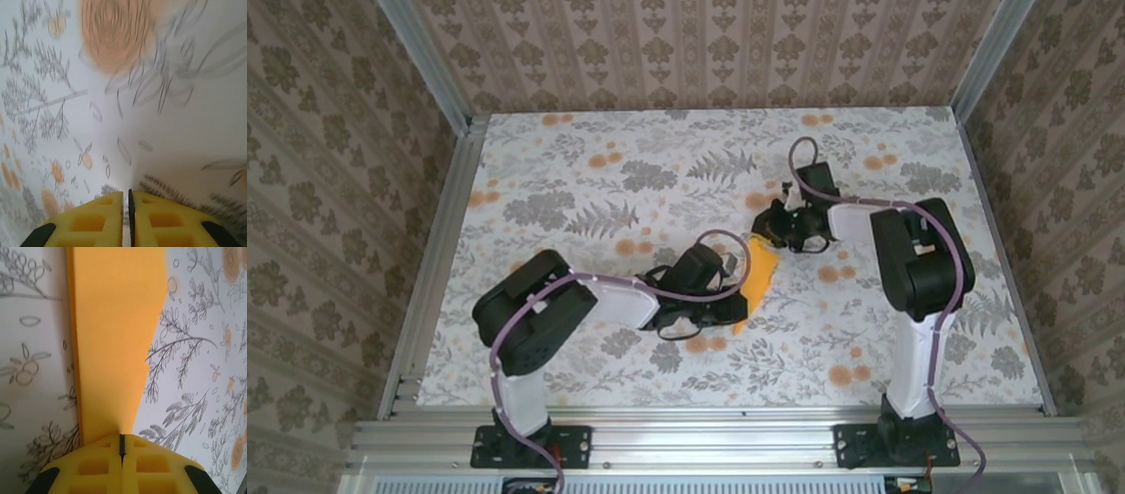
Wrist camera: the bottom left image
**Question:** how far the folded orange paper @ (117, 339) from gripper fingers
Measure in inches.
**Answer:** 1.9 in, roughly.

